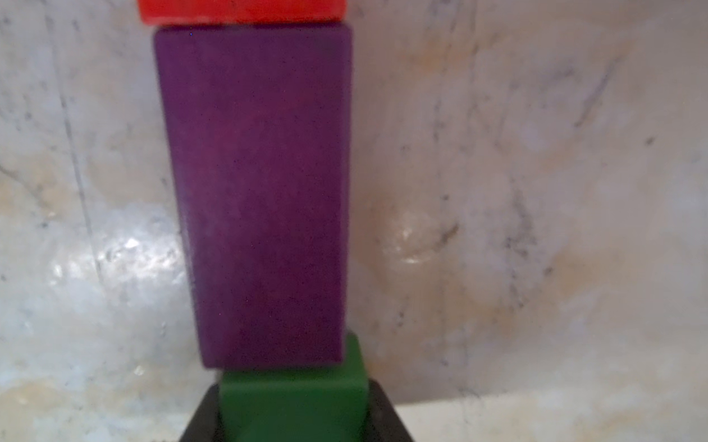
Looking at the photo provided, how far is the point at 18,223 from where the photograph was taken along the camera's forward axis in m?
0.069

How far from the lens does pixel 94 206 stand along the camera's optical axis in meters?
0.071

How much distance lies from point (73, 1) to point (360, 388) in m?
0.088

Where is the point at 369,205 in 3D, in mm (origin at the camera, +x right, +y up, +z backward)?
(3, 3, -83)

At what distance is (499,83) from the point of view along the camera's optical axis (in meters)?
0.078

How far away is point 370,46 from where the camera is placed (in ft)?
0.231

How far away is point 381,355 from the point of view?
100 millimetres

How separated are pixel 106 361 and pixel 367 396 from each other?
0.064 m

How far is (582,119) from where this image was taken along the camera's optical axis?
0.277ft

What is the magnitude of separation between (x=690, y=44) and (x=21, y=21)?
0.124 m

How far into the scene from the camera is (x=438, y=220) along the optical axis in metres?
0.088

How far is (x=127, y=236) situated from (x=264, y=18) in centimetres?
5.3

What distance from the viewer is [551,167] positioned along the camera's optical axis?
0.288 feet

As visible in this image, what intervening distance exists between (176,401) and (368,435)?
0.167 ft

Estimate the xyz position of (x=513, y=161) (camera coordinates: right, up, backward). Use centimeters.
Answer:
(3.2, 1.2, -8.5)

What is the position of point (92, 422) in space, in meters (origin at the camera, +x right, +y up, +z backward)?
(-0.070, -0.051, -0.093)

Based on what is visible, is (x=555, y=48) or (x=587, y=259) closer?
(x=555, y=48)

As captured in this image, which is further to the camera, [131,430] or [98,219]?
[131,430]

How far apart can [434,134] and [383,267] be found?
3.0 cm

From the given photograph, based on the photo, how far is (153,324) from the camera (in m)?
0.085
